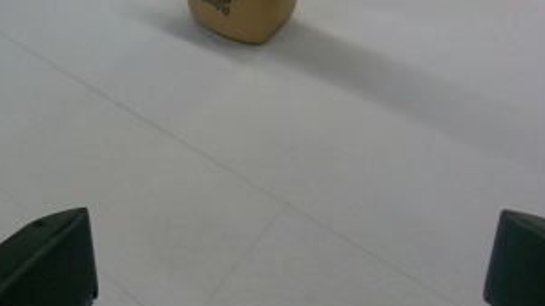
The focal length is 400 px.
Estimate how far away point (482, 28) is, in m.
0.31
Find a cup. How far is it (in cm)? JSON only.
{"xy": [241, 10], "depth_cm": 27.6}
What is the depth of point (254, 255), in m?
0.21
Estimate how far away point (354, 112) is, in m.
0.27
